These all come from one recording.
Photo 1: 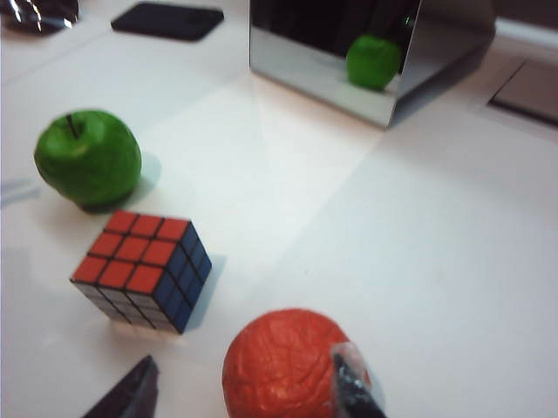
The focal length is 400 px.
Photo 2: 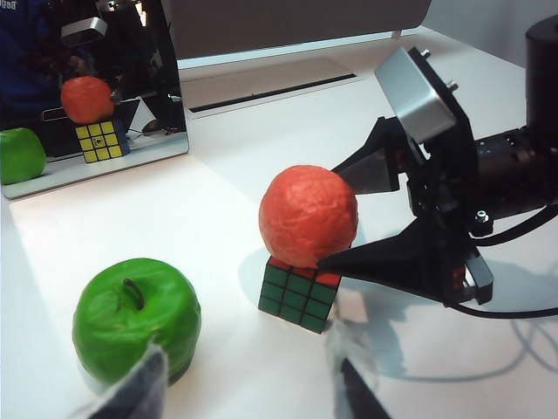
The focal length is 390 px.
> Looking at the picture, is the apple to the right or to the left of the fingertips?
left
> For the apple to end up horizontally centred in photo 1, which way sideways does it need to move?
right
